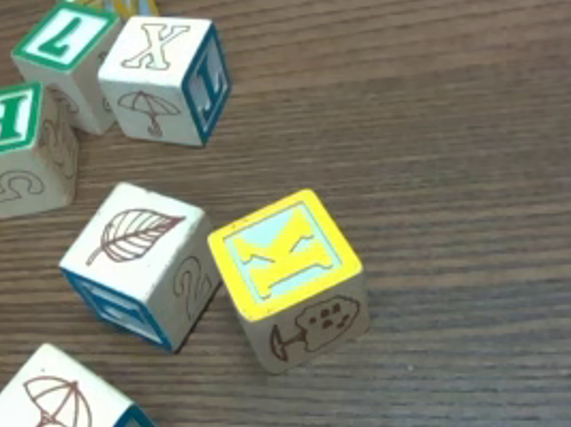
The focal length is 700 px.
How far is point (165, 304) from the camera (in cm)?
18.0
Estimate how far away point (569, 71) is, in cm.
21.7
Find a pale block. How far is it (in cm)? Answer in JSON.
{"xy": [140, 272], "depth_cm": 17.4}
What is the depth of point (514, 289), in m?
0.182
